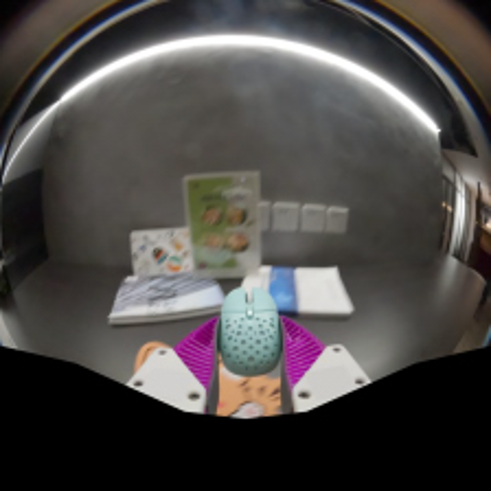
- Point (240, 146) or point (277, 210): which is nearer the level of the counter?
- Point (277, 210) is lower.
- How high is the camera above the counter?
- It's 0.296 meters up.
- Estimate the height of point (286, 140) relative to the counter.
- It's 0.449 meters up.
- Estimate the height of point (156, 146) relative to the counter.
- Its height is 0.430 meters.
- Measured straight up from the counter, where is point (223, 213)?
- It's 0.208 meters up.
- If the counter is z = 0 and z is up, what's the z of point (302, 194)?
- Its height is 0.269 meters.
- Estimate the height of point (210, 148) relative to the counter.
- Its height is 0.409 meters.
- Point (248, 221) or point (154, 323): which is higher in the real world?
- It's point (248, 221).
